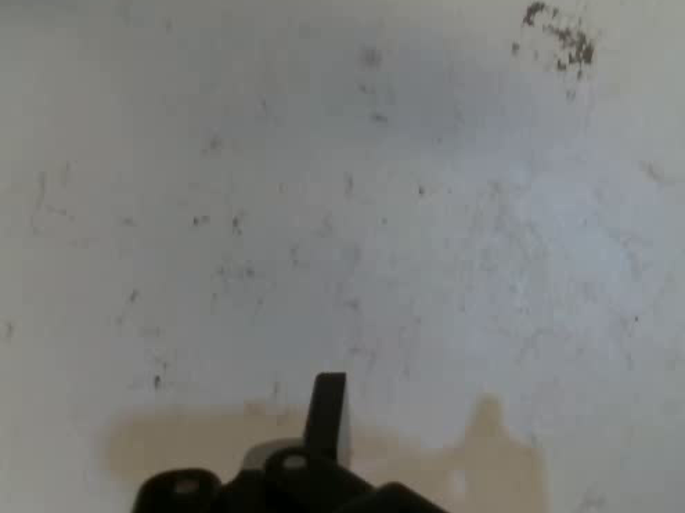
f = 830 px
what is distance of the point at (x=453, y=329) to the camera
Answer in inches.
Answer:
Its depth is about 13.6 in.
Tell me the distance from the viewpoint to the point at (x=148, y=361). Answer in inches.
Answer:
13.8 in.
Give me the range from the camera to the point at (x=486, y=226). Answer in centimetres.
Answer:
Approximately 34.8 cm.
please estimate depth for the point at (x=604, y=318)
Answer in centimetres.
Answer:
Somewhere near 34.1 cm.
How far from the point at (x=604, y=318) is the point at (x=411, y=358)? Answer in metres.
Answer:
I'd say 0.081 m.
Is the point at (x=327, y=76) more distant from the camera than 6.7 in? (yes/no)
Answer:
yes
